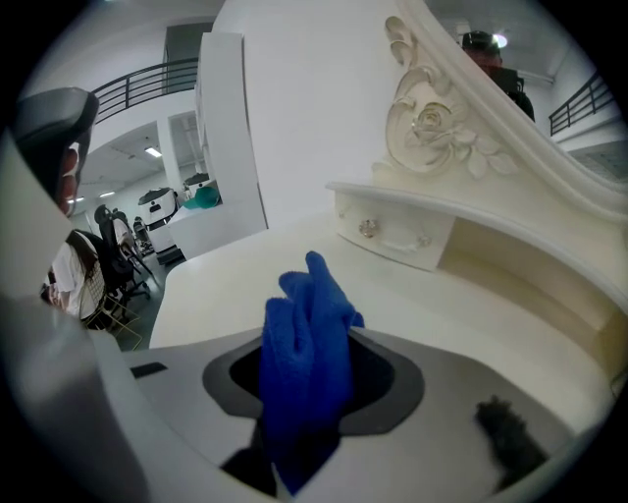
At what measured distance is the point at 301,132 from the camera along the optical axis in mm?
416

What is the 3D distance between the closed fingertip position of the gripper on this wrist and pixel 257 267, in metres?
0.130

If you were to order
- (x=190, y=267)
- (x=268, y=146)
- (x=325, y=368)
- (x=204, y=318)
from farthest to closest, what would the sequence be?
(x=268, y=146) → (x=190, y=267) → (x=204, y=318) → (x=325, y=368)

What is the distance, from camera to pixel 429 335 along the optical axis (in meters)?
0.099

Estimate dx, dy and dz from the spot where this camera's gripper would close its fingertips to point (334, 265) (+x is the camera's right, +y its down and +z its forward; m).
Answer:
(0.032, -0.037, 0.088)

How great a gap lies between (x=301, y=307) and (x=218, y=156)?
3.238 feet

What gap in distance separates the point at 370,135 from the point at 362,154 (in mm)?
49

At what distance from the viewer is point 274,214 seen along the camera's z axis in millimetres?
866

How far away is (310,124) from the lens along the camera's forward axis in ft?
1.222

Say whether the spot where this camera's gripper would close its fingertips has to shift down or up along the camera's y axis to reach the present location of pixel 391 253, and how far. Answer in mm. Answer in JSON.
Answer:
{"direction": "up", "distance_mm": 53}

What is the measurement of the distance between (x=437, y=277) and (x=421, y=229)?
6.6cm

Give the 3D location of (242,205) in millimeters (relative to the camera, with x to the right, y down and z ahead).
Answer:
(-467, -308, 871)

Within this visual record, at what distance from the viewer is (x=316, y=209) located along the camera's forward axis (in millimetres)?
524

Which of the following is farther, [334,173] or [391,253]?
[334,173]

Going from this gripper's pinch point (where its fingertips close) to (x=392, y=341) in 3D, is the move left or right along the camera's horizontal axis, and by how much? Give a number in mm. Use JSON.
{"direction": "right", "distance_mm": 49}

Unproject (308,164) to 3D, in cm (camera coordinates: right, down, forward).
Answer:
(-2.3, -30.4, 45.9)

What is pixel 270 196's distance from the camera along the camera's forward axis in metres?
0.814

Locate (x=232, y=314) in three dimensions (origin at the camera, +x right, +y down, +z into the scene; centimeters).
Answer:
(-8.9, 6.5, 13.8)

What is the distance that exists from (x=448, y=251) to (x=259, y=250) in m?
0.315

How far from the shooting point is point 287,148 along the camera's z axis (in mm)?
515

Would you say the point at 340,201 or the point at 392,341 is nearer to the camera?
the point at 392,341

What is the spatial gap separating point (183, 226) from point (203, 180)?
1.435m

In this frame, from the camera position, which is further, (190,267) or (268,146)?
(268,146)

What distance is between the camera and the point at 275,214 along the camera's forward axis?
0.851 m

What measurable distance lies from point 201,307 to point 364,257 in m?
0.220

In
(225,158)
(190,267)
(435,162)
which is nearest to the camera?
(435,162)

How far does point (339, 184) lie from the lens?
0.200 m
